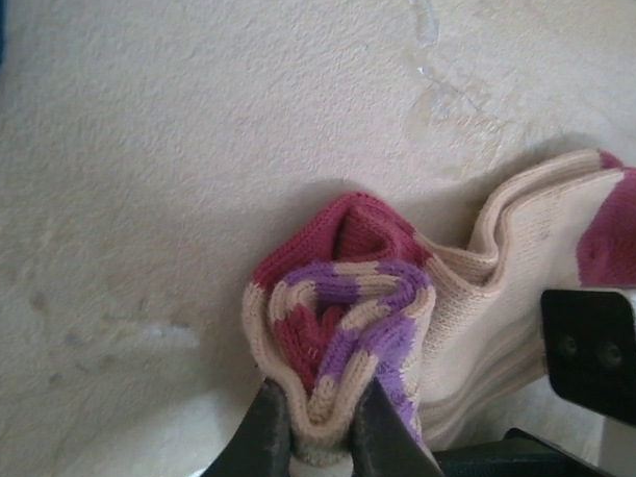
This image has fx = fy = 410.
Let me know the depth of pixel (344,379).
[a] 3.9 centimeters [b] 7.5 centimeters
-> [b]
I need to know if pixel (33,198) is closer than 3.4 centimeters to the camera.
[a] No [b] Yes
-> [a]
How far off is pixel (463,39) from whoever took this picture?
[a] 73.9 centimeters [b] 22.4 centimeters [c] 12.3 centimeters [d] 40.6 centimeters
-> [c]
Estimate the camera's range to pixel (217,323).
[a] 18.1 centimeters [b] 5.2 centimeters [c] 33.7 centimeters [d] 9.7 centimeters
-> [d]
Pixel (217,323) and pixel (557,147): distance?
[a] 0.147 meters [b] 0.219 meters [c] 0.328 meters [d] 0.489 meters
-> [a]
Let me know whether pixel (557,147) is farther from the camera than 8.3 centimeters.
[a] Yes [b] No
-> [a]
